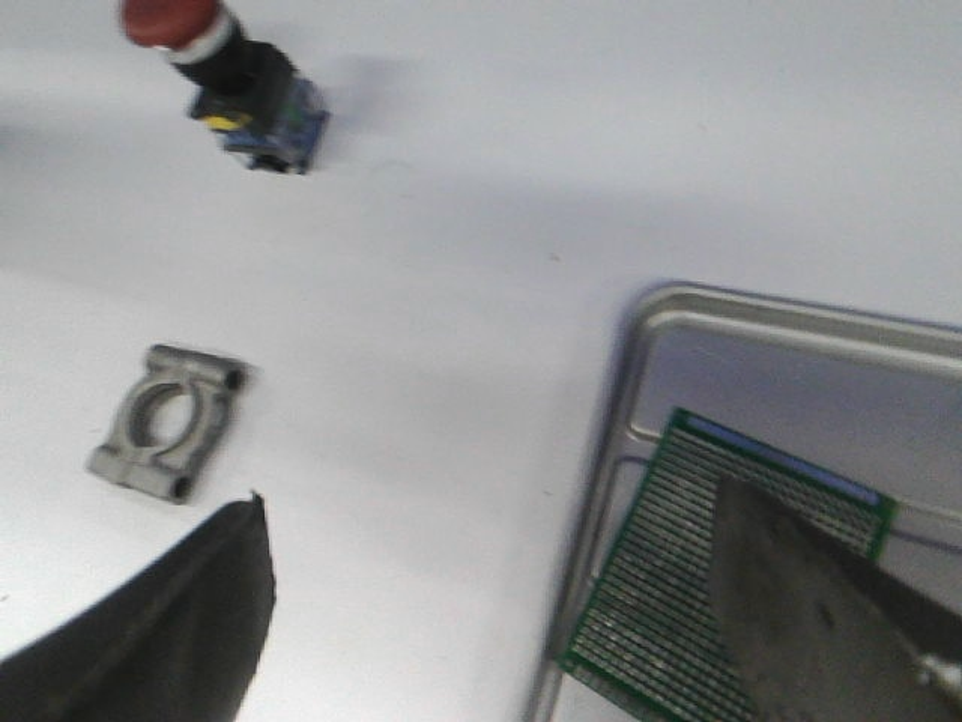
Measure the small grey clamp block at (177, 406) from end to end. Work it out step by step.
True span ≈ 5.1 cm
Edges: (133, 486), (206, 354)
Span in pixels = √((206 − 133)² + (486 − 354)²) = 151 px
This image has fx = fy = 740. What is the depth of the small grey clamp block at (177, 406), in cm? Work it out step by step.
Distance from the camera = focal length × true span / span in pixels = 740 × 5.1 / 151 = 25.0 cm
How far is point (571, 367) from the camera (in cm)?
24.0
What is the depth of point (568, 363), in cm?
24.1
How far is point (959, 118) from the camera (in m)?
0.237
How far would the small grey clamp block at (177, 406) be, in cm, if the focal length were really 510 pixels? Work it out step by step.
Distance from the camera = focal length × true span / span in pixels = 510 × 5.1 / 151 = 17.2 cm
